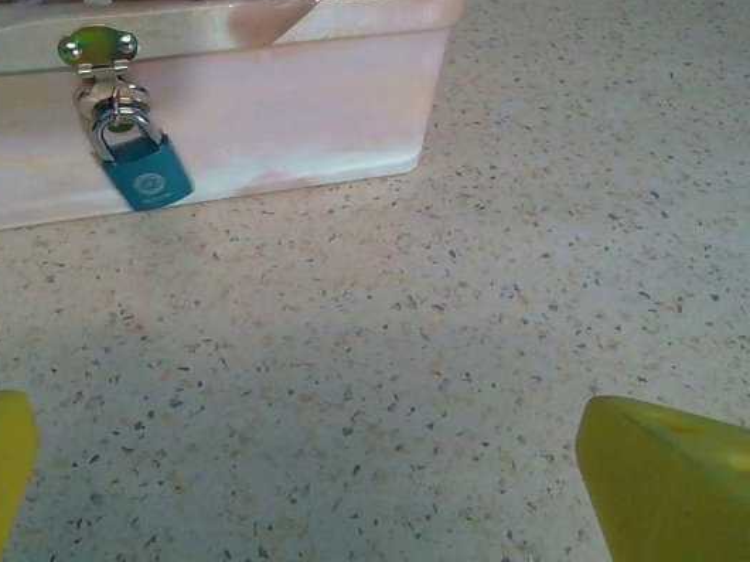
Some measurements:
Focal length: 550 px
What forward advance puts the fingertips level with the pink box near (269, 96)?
About 0.123 m
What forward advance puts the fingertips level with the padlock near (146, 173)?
About 0.111 m
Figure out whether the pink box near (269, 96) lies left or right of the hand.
Left
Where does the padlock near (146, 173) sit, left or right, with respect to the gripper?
Left
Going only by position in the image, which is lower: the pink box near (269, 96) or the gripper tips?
The gripper tips
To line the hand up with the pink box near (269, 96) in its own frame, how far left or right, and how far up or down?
Left by 0.013 m and up by 0.024 m
